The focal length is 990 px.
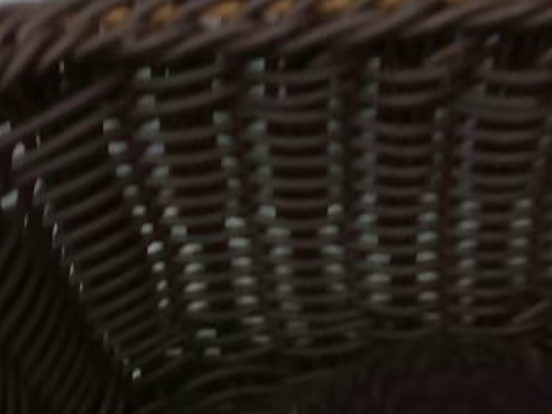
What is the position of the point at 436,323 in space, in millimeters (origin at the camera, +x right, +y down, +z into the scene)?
(39, 29, 246)

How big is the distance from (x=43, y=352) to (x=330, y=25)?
0.278 ft

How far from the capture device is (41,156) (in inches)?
7.35

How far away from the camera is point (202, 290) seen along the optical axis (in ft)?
0.76

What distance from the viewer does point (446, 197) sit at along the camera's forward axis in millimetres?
223

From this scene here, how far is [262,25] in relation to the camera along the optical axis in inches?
7.26

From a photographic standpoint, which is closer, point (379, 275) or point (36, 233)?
point (36, 233)

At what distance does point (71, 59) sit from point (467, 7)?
0.239 feet

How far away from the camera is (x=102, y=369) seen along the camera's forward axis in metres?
0.22

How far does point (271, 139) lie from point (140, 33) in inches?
1.49

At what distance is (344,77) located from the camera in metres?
0.19

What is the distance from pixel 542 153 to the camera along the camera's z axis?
0.22 m

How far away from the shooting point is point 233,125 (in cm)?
20.0

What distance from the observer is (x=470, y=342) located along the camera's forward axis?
0.24 meters

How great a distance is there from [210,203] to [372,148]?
0.04 meters

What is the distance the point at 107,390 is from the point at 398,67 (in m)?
0.10

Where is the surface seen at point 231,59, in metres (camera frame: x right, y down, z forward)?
(-0.008, -0.028, 0.187)

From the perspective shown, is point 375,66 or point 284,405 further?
point 284,405

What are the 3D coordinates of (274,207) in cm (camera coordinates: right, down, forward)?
(0.0, 0.0, 21.9)

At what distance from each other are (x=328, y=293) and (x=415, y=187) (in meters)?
0.04

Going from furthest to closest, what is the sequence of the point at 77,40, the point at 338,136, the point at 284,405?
the point at 284,405 → the point at 338,136 → the point at 77,40

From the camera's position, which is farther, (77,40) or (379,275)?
(379,275)

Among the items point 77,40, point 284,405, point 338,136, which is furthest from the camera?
point 284,405
